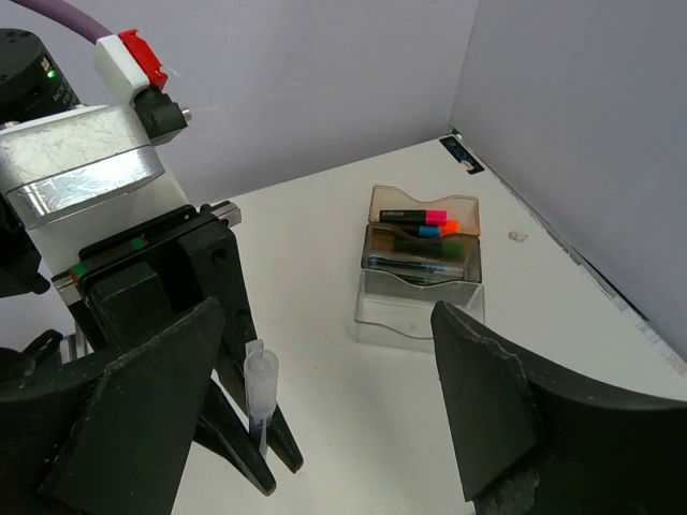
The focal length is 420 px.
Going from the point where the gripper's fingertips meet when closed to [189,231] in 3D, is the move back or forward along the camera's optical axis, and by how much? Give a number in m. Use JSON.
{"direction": "forward", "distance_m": 0.027}

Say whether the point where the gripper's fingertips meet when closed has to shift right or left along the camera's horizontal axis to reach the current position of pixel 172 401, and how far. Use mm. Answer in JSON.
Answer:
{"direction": "left", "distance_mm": 38}

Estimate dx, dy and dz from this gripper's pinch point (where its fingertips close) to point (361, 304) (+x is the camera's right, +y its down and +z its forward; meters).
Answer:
(0.030, 0.039, 0.429)

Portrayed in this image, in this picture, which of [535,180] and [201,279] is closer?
[201,279]

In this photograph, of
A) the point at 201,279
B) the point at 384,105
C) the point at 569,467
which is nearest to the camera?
the point at 569,467

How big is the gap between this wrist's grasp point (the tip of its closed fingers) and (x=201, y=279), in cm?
6.0

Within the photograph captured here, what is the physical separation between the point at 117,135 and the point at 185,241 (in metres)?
0.06

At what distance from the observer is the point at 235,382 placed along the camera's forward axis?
0.20 meters

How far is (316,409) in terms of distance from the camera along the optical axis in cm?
50.9

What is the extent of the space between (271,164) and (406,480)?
1.798ft

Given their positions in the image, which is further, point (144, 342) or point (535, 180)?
point (535, 180)

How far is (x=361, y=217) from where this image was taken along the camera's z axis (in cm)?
69.7

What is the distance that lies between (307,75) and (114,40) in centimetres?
56.5

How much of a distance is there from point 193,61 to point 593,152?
0.57 meters

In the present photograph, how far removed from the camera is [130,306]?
0.515ft

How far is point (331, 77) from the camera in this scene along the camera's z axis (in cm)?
67.5

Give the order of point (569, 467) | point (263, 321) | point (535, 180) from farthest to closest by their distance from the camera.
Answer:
point (535, 180), point (263, 321), point (569, 467)

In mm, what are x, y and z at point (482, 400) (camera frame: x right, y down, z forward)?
(32, 32, 97)

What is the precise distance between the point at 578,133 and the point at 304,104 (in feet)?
1.38

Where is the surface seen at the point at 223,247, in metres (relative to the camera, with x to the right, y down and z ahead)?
(-0.051, -0.007, 0.178)

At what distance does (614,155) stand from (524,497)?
0.62 m

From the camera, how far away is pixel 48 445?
2.45 inches

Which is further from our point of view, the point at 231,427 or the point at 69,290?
the point at 231,427

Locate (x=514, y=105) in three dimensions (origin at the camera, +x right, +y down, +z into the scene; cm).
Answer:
(28.5, -26.4, 69.6)

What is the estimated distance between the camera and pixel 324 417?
0.50m

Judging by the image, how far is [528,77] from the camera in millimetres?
650

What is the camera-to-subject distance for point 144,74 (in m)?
0.14
